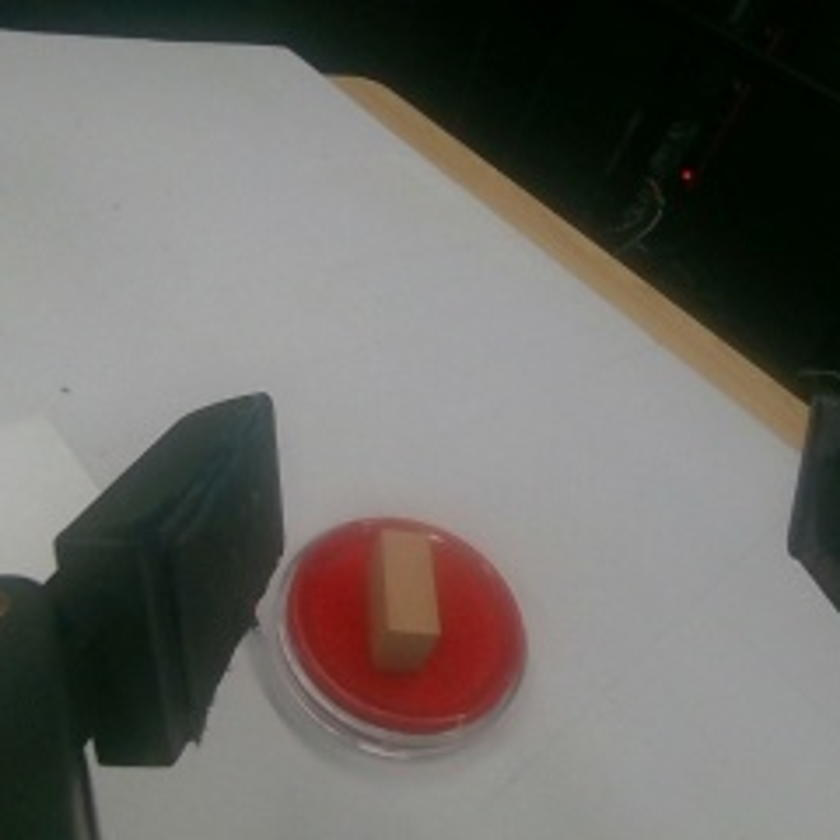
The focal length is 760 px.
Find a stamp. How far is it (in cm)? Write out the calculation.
Location: (404, 596)
Endpoints: (404, 533), (404, 670)
Size in pixels = 670 - 533 = 137 px
Real size ~ 3.9 cm
Depth = focal length * real size / size in pixels = 760 * 3.9 / 137 = 21.6 cm
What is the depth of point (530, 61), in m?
1.501
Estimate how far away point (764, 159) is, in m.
1.727
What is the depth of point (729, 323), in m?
1.834
